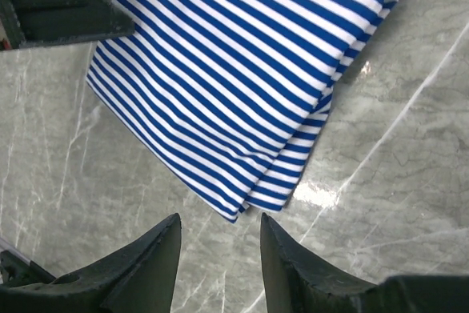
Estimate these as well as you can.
In the direction the fingers point, how far is the striped cloth at column 222, row 78 ahead of the jaws?
[A] 22.7 centimeters
[B] 83.8 centimeters
[C] 43.6 centimeters
[D] 11.8 centimeters
=> [D]
